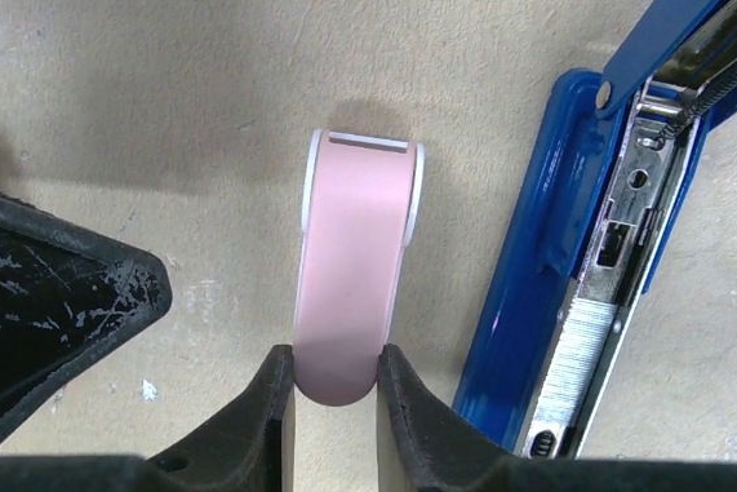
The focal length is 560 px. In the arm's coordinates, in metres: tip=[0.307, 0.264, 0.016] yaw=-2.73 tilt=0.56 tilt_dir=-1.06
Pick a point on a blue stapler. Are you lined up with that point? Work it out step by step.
Blue stapler: at (726, 31)
Spot straight below the gripper: (337, 355)
Error right in the picture: about 0.073 m
Error up in the picture: about 0.076 m
Picture right, in the arm's axes = (cos(yaw), sin(yaw)) = (cos(-2.73), sin(-2.73)) = (-0.916, -0.400)
Picture up, in the arm's axes = (-sin(yaw), cos(yaw)) = (0.400, -0.916)
Move = error right * picture right + error up * picture up = 0.073 * (-0.916, -0.400) + 0.076 * (0.400, -0.916) = (-0.036, -0.099) m
New position = tip + move = (0.307, 0.264) + (-0.036, -0.099) = (0.271, 0.165) m
Length of the move = sqrt((-0.036)^2 + (-0.099)^2) = 0.105 m
Lined up (within 0.02 m)? 0.105 >= 0.02, so no
